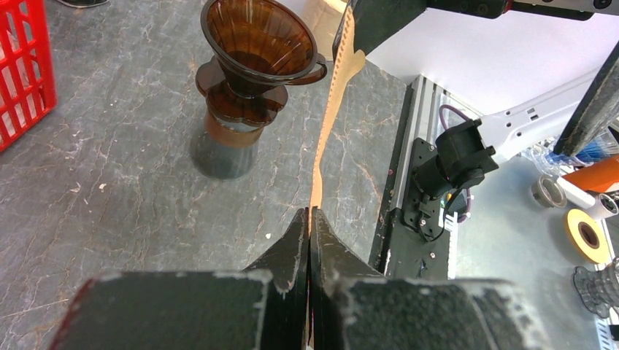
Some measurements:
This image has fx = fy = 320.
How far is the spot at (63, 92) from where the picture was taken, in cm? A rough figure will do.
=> 39 centimeters.
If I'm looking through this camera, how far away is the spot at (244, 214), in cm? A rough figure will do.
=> 42 centimeters.
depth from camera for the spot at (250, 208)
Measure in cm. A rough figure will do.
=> 42 centimeters.
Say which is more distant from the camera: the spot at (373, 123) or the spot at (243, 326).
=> The spot at (373, 123).
